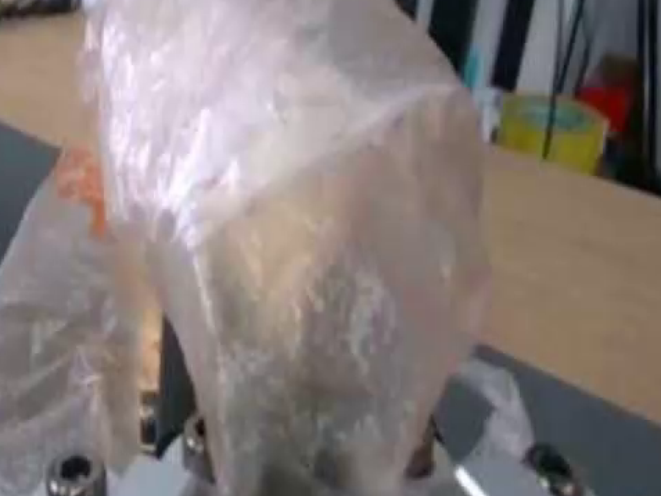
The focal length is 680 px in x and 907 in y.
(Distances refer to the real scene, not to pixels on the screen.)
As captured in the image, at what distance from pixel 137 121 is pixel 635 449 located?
34.6cm

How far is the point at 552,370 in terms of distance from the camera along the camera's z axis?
41.8cm

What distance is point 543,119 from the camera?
940mm

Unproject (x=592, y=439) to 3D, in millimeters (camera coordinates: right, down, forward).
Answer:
(134, 76, 378)

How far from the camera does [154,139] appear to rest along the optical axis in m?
0.10

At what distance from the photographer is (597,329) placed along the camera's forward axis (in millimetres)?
459

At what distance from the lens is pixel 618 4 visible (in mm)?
2505

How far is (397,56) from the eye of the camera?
4.16 inches

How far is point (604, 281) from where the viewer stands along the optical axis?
50.3cm

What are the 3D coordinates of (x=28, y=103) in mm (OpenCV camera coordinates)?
(-274, -100, 578)

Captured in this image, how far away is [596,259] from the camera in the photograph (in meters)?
0.52

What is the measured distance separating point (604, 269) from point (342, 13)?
45.3 cm

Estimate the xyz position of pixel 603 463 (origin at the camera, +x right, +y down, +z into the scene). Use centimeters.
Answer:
(13.5, 8.2, 36.7)

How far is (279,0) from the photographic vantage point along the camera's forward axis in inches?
4.17
